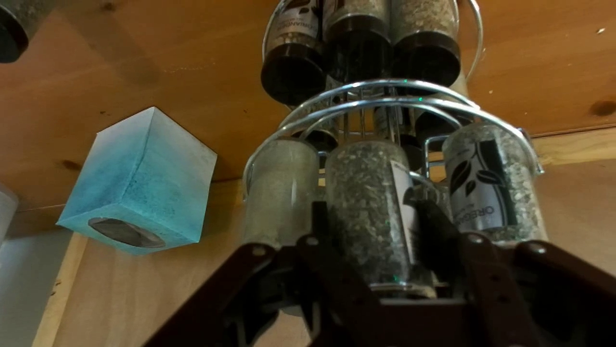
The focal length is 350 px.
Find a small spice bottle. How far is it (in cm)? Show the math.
Location: (283, 184)
Opposite edges: (248, 187), (315, 198)
Span in the image = √((315 − 248)² + (198 − 187)²) = 68 px
True span ≈ 4.2 cm
Depth = focal length × true span ÷ span in the image = 350 × 4.2 ÷ 68 = 21.6 cm
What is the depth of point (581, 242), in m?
0.362
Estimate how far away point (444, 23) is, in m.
0.221
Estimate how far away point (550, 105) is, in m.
0.385
